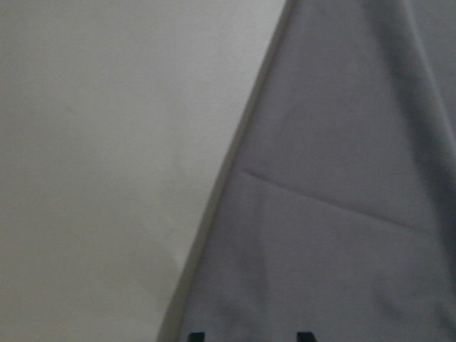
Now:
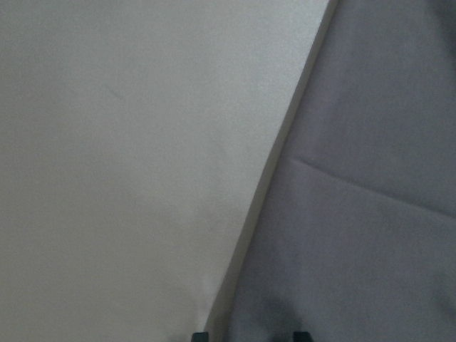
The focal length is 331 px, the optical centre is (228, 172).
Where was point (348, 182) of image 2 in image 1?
[294, 192]
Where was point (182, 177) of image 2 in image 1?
[136, 190]
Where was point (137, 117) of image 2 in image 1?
[92, 134]
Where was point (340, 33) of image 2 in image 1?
[288, 54]
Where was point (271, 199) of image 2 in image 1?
[222, 209]
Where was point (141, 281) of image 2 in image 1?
[95, 288]
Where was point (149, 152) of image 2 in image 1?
[103, 166]
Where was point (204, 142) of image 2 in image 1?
[157, 157]
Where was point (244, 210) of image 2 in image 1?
[195, 220]
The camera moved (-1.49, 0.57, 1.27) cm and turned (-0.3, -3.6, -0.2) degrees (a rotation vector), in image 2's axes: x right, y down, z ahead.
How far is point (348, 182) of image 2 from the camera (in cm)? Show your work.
Match in image 1: (294, 192)
Lens distortion: small
Without the rotation = (294, 192) rotated by (0.3, 3.6, 0.2) degrees = (316, 191)
Shift in x = 316 - 348 = -32 px
Pixels from centre = 316 - 228 = 88 px
Depth = (focal length * move right - pixels from centre * move ahead) / shift = (331 * (-1.49) - 88 * 1.27) / (-32) = (-493.19 - 111.76) / (-32) = -604.95 / (-32) = 18.9 cm
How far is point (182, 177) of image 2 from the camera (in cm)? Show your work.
Match in image 1: (136, 190)
Lens distortion: small
Without the rotation = (136, 190) rotated by (0.3, 3.6, 0.2) degrees = (158, 188)
Shift in x = 158 - 182 = -24 px
Pixels from centre = 158 - 228 = -70 px
Depth = (focal length * move right - pixels from centre * move ahead) / shift = (331 * (-1.49) - (-70) * 1.27) / (-24) = (-493.19 - (-88.9)) / (-24) = -404.29 / (-24) = 16.8 cm
